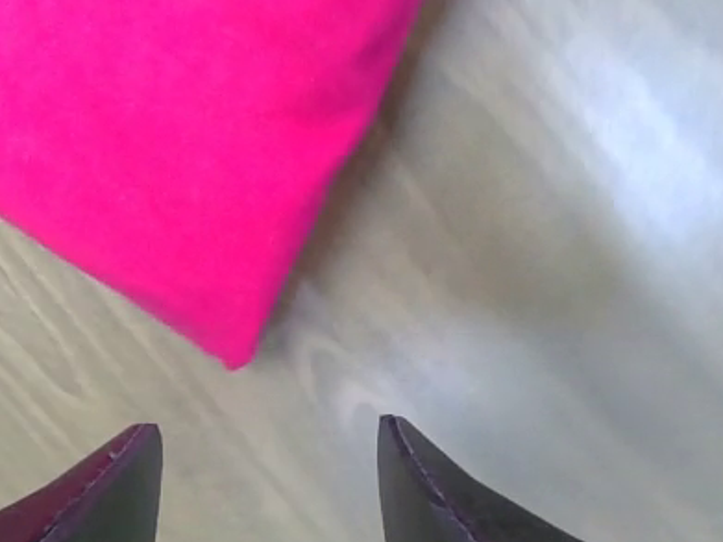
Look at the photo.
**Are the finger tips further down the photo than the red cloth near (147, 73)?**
yes

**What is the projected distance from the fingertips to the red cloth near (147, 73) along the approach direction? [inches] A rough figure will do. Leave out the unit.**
4

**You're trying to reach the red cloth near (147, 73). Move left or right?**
left

